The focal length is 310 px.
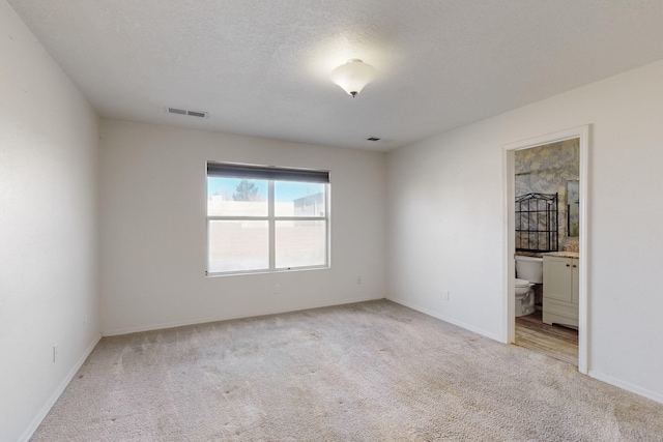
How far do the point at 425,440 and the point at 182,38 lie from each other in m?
2.98

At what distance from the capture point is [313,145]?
15.8 feet

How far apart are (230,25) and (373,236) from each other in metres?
3.93

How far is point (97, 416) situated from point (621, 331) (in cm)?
399

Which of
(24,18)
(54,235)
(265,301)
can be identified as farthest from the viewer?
(265,301)

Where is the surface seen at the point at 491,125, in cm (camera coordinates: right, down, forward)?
(183, -109, 357)

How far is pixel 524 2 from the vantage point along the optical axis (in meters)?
1.71

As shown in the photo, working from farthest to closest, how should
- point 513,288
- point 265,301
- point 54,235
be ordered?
point 265,301 > point 513,288 > point 54,235

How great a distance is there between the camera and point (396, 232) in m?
5.15

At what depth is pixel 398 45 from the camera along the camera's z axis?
2.12m

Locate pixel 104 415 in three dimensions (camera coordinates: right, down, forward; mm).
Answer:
(-1563, 1339, 2145)

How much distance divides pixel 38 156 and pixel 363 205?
3.99 m

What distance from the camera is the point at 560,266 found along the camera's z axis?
3.98 meters

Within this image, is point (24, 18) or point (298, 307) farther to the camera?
point (298, 307)

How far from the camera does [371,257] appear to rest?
5.30m

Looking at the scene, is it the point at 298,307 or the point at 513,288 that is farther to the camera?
the point at 298,307

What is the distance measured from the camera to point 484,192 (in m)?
3.67

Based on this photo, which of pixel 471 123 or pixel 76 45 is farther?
pixel 471 123

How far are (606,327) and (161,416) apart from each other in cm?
354

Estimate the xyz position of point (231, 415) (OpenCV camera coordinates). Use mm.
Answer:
(-690, 1344, 2152)

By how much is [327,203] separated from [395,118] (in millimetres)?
1831

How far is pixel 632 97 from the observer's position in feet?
8.10

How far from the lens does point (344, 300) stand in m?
5.04
